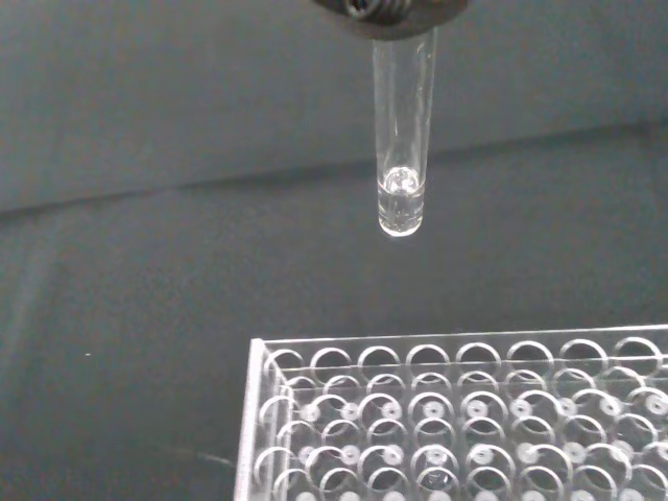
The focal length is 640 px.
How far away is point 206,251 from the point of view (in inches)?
17.98

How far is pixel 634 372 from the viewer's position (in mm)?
354

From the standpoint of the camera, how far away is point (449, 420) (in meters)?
0.36

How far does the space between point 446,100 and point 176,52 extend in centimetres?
25.7

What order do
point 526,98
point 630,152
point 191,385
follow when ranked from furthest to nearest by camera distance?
1. point 526,98
2. point 630,152
3. point 191,385

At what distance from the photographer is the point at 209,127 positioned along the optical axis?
526 mm

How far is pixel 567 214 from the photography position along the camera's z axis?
42.3 cm

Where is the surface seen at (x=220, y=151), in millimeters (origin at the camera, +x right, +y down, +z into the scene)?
(-93, -80, 509)

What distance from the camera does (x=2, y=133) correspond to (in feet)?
1.85

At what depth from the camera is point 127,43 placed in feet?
1.99

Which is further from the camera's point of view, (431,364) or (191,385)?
(191,385)

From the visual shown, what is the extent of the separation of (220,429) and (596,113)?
1.117ft

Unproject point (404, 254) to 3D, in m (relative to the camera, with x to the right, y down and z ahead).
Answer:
(0.045, 0.002, 0.427)

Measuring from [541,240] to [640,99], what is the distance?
0.14 metres

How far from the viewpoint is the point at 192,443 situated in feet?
1.25

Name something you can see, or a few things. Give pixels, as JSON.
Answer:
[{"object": "clear plastic many-holed tube rack", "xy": [459, 419]}]

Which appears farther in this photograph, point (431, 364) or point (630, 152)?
point (630, 152)

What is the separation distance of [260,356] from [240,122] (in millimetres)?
260
